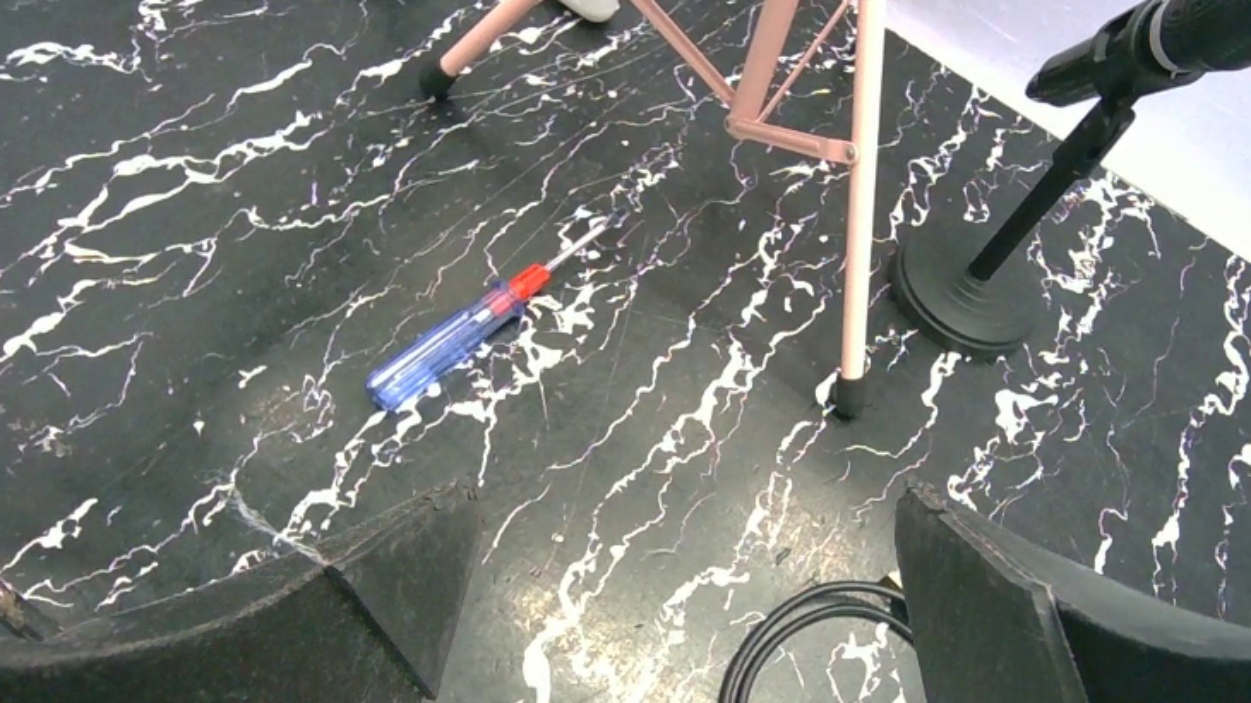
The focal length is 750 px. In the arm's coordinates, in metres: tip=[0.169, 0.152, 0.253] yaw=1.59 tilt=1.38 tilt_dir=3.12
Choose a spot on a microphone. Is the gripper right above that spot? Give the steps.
Microphone: at (1221, 28)
Spot straight below the gripper: (599, 683)
Error right in the picture ≈ 0.216 m
Error up in the picture ≈ 0.217 m
Picture right, in the arm's axes = (cos(yaw), sin(yaw)) = (cos(1.59), sin(1.59)) = (-0.019, 1.000)
Picture up, in the arm's axes = (-sin(yaw), cos(yaw)) = (-1.000, -0.019)
Move = error right × picture right + error up × picture up = 0.216 × (-0.019, 1.000) + 0.217 × (-1.000, -0.019) = (-0.221, 0.212) m
New position = tip + move = (0.169, 0.152) + (-0.221, 0.212) = (-0.052, 0.364) m
Distance to move = √((-0.221)² + 0.212²) = 0.306 m
Lined up (within 0.02 m)? 0.306 ≥ 0.02, so no
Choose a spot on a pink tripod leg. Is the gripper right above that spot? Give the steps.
Pink tripod leg: at (439, 74)
Spot straight below the gripper: (599, 683)
Error right in the picture ≈ -0.131 m
Error up in the picture ≈ 0.372 m
Picture right, in the arm's axes = (cos(yaw), sin(yaw)) = (cos(1.59), sin(1.59)) = (-0.019, 1.000)
Picture up, in the arm's axes = (-sin(yaw), cos(yaw)) = (-1.000, -0.019)
Move = error right × picture right + error up × picture up = -0.131 × (-0.019, 1.000) + 0.372 × (-1.000, -0.019) = (-0.370, -0.138) m
New position = tip + move = (0.169, 0.152) + (-0.370, -0.138) = (-0.201, 0.014) m
Distance to move = √((-0.370)² + (-0.138)²) = 0.395 m
Lined up (within 0.02 m)? 0.395 ≥ 0.02, so no
